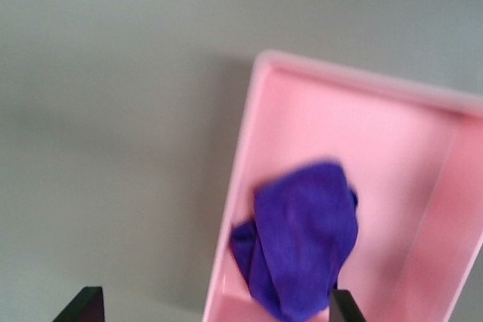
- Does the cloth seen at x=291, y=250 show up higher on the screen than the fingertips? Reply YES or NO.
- YES.
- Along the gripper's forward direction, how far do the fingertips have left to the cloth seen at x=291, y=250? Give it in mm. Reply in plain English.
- Along the tool axis, the cloth seen at x=291, y=250 sits beyond the tool tip by 285 mm.
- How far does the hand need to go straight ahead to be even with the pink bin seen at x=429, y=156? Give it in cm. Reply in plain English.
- Along the gripper's pointing direction, the pink bin seen at x=429, y=156 lies ahead of the fingertips by 27.9 cm.
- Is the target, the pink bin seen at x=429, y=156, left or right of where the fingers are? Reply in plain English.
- From the hand's current position, the pink bin seen at x=429, y=156 is to the right.
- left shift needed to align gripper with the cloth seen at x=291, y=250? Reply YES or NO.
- NO
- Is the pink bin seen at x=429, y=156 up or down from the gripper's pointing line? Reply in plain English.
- In the end effector's frame, the vertical direction toward the pink bin seen at x=429, y=156 is up.
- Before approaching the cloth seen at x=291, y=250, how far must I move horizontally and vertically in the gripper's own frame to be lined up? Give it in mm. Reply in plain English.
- The alignment correction needed for the cloth seen at x=291, y=250 in the gripper's frame is 66 mm right and 83 mm down.
